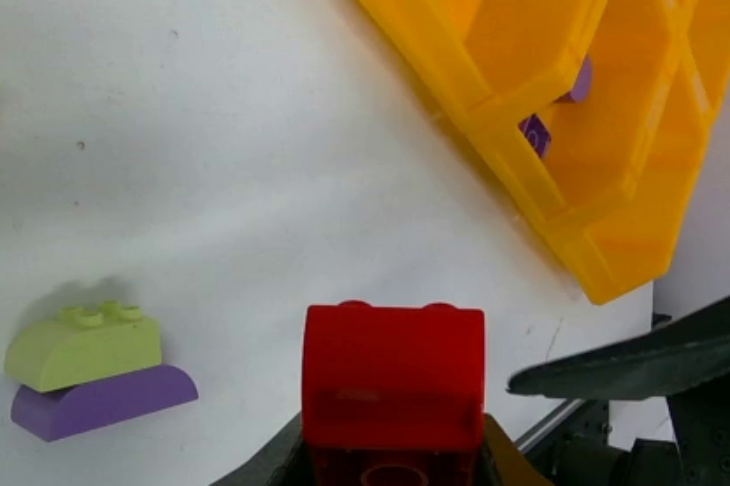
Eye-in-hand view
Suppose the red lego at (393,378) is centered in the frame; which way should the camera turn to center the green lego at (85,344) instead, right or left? left
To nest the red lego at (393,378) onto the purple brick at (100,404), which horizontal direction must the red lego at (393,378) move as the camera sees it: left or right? left
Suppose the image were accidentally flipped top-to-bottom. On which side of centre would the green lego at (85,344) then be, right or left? left
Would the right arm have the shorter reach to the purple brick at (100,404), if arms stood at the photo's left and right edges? no
